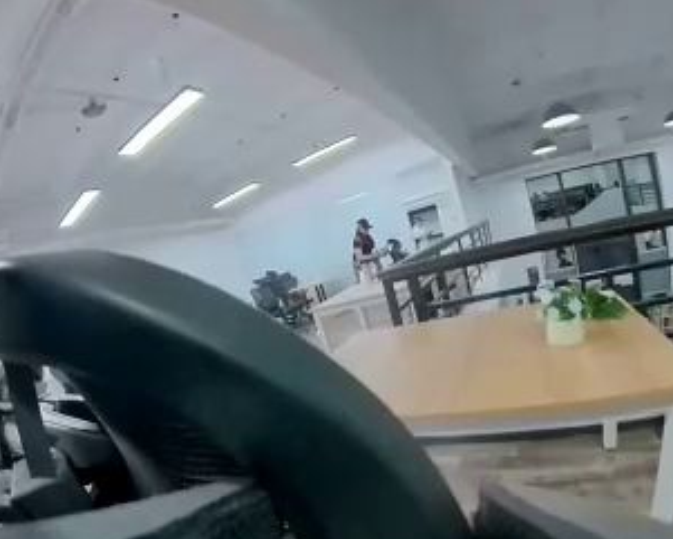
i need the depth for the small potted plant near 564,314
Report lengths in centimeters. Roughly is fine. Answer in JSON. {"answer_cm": 79}
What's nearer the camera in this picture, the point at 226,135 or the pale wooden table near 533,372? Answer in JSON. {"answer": "pale wooden table near 533,372"}
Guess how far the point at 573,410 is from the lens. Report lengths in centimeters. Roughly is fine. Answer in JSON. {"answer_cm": 56}
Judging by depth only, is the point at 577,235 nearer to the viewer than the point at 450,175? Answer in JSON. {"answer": true}
